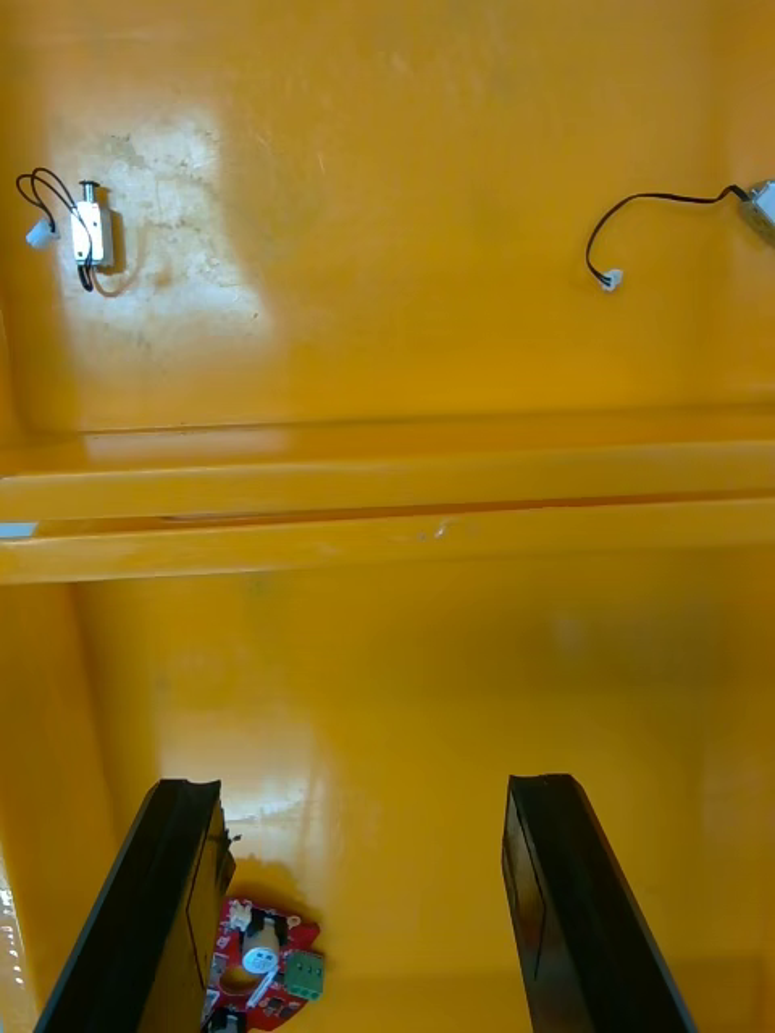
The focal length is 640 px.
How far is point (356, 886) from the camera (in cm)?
29.1
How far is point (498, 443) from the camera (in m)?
0.201
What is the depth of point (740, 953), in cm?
30.1
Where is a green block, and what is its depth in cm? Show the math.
Pixel: (302, 974)
Endpoints: (284, 973), (321, 977)
Apparent size = √((321 − 284)² + (977 − 973)²) = 37 px
Actual size ≈ 1.7 cm
Distance = focal length × actual size ÷ apparent size = 640 × 1.7 ÷ 37 = 29.4 cm
